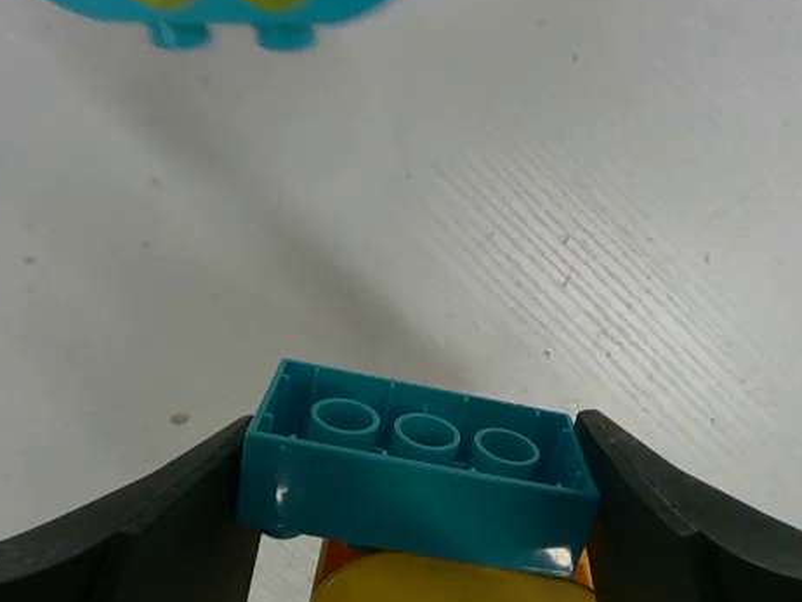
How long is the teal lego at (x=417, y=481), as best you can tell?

I'd put the teal lego at (x=417, y=481) at 6.1 centimetres.

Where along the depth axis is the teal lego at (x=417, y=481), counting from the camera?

Roughly 11.7 centimetres from the viewpoint.

